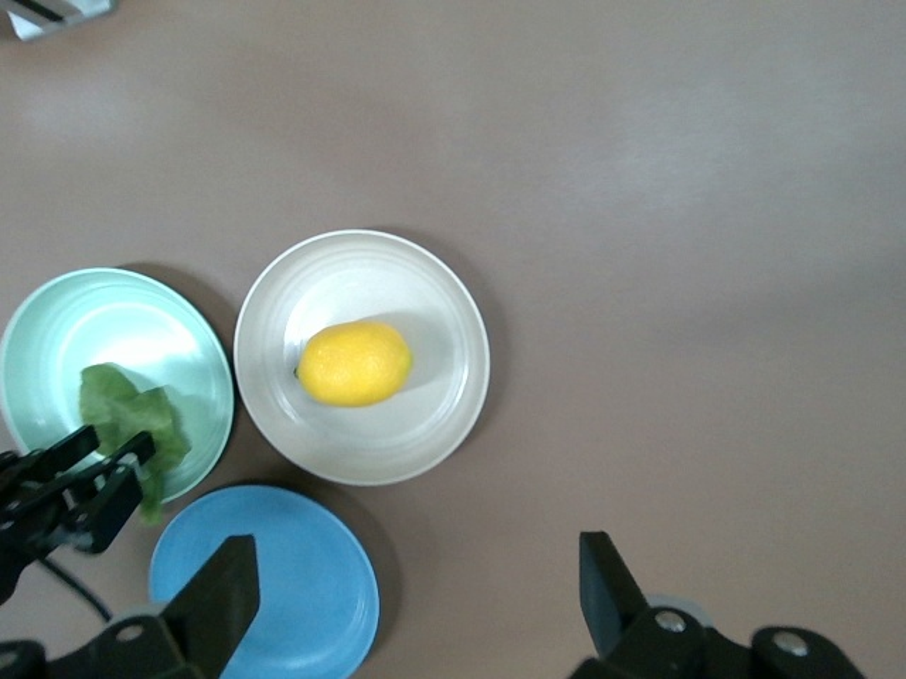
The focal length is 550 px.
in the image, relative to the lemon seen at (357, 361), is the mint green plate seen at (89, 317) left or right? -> Left
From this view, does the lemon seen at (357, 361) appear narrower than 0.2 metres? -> Yes
